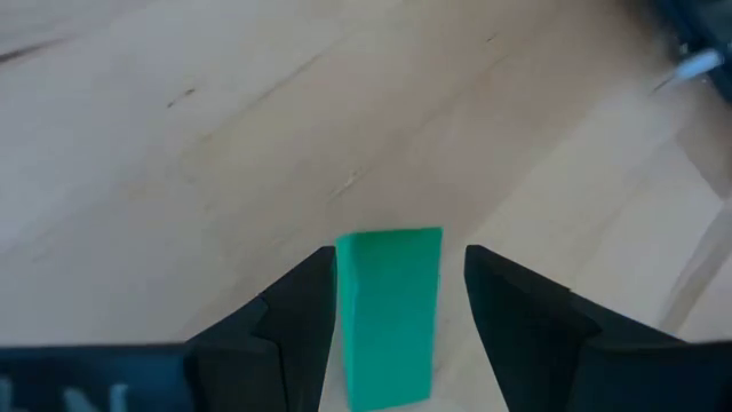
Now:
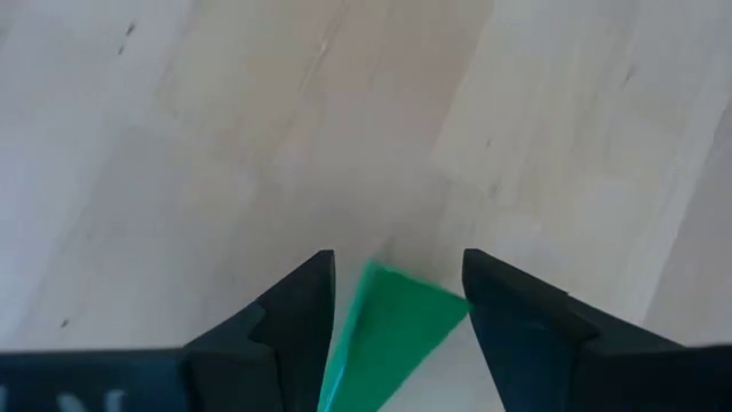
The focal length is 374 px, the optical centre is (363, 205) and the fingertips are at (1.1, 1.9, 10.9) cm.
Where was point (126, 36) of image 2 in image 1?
[185, 95]
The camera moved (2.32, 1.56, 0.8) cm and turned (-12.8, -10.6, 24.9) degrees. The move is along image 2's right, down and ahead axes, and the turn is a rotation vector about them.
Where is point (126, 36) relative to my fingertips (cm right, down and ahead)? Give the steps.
In image 1: (185, 95)
Lens distortion: small
With the camera's turn undone = (185, 95) rotated by (12.8, 10.6, -24.9) degrees = (207, 85)
Parallax in x = 207 - 126 = 81 px
Pixels from centre = 207 - 363 = -156 px
Depth = (focal length × move right - pixels from centre × move ahead) / parallax = (374 × 2.32 - (-156) × 0.8) / 81 = (867.68 - (-124.8)) / 81 = 992.48 / 81 = 12.3 cm
Right of the camera = (x - centre x) × depth / focal length = (126 - 363) × 12.3 / 374 = -7.8 cm
Down from the camera = (y - centre y) × depth / focal length = (36 - 205) × 12.3 / 374 = -5.6 cm
Offset = (right, down, depth) - fingertips = (-7.8, -5.6, 12.3) - (1.1, 1.9, 10.9) = (-8.9, -7.5, 1.4) cm
Between the fingers? no
